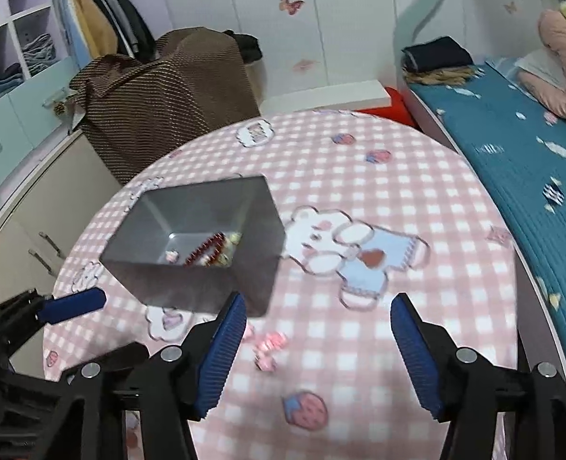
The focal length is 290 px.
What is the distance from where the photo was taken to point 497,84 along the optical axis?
0.99 metres

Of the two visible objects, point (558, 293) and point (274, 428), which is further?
point (558, 293)

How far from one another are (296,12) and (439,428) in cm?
157.4

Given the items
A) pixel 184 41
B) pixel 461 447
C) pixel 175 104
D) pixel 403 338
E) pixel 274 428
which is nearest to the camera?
pixel 461 447

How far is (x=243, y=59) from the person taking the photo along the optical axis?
1181 mm

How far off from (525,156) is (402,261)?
0.79 meters

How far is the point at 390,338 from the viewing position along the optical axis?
0.594 ft

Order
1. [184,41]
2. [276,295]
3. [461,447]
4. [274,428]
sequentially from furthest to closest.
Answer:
[184,41] > [276,295] > [274,428] > [461,447]

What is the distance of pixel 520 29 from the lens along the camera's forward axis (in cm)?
91.8

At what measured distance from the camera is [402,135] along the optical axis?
347 millimetres

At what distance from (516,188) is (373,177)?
0.57 m

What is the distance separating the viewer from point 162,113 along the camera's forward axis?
0.80 m

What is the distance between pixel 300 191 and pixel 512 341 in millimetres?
253

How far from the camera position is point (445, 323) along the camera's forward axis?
0.568 ft

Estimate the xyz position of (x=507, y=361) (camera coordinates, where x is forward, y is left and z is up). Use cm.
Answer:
(13.6, -14.5, -9.0)

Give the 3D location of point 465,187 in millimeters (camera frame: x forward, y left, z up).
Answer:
(255, -185, 43)

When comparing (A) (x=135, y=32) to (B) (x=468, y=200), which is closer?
(B) (x=468, y=200)

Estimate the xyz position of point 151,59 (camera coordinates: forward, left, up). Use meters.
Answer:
(1.188, 0.686, 0.839)

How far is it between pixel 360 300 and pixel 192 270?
0.12 meters

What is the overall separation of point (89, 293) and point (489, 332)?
291 millimetres

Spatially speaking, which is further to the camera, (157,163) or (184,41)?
(184,41)

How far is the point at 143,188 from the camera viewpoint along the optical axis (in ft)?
1.44

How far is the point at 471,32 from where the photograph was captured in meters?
1.04
